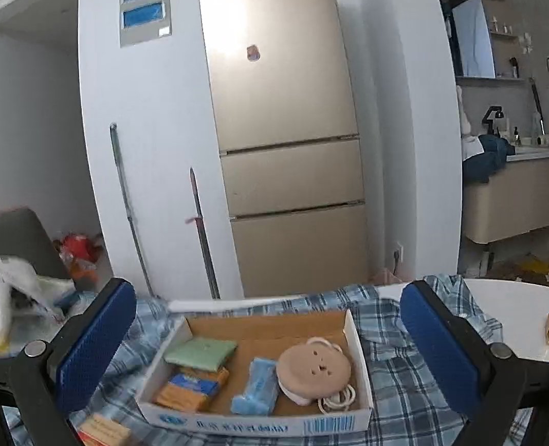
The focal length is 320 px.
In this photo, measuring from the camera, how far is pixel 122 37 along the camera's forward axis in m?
1.434

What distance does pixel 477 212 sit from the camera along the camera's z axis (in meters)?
1.272

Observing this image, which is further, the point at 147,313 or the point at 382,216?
the point at 382,216

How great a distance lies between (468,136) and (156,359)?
1.430 meters

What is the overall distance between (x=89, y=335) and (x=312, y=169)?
110.8 centimetres

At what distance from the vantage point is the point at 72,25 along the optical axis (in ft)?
7.360

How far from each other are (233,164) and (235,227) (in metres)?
0.244

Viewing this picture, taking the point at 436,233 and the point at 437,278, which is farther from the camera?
the point at 436,233

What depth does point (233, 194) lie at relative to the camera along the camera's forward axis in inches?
46.40

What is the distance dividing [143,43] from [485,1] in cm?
212.7

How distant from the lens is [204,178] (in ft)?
5.489

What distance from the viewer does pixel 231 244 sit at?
69.94 inches

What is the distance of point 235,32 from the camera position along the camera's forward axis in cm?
99.7

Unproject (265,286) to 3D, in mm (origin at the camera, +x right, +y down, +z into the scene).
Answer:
(-36, 262, 1285)

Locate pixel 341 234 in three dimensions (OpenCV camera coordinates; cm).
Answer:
(25.8, 4.7, 121.1)

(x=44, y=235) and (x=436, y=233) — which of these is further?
(x=436, y=233)

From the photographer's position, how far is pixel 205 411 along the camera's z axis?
0.307 metres

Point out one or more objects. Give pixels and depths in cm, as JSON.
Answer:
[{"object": "green folded cloth", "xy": [201, 352], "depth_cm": 38.6}, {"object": "shallow cardboard box", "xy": [185, 407], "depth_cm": 29.1}]
